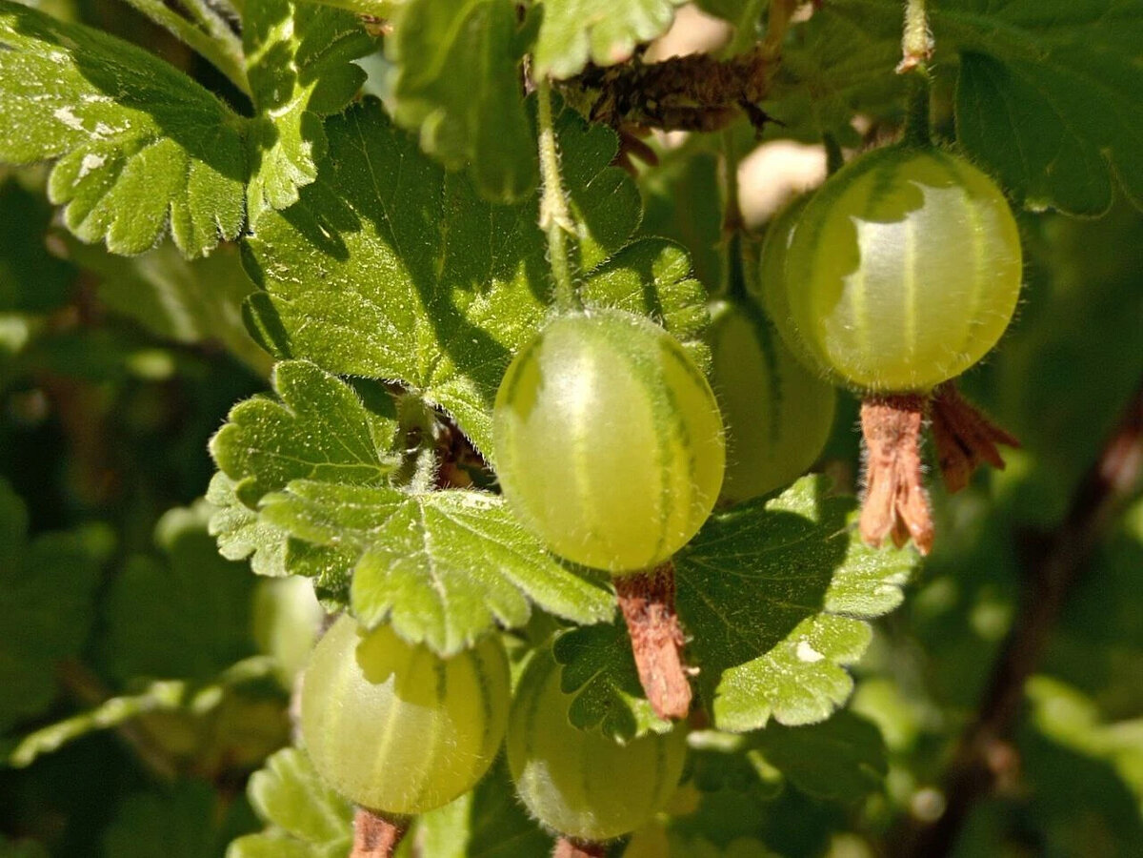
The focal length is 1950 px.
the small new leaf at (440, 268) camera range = 14cm
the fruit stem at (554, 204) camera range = 12cm
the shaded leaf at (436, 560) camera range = 13cm
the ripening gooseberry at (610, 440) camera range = 12cm
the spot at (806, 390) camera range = 15cm
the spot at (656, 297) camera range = 14cm
